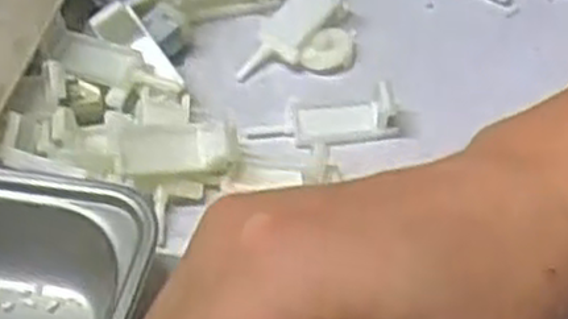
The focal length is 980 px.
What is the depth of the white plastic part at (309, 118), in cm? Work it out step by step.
Edge pixels: (240, 142), (395, 102)
Physical size ≈ 6.3 cm
Size in pixels = √((395 - 240)² + (142 - 102)²) = 160 px
Depth = focal length × physical size / size in pixels = 980 × 6.3 / 160 = 38.6 cm
